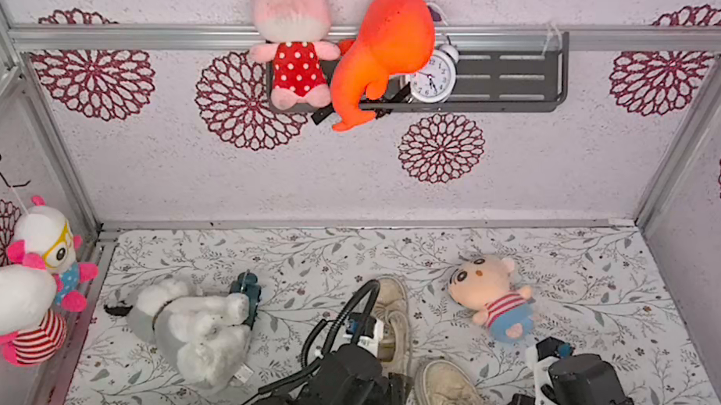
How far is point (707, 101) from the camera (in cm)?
102.9
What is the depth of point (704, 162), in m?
1.085
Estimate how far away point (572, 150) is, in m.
1.151
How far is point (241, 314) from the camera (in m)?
0.956
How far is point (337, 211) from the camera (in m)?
1.263
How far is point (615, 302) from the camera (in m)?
1.110
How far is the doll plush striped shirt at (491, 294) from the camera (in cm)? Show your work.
Endpoints: (491, 254), (491, 333)
Real span ~ 14.4 cm
Span in the image = 333 - 254 = 79 px
Focal length ~ 580 px
Distance = focal length * real span / span in the image = 580 * 14.4 / 79 = 105.7 cm
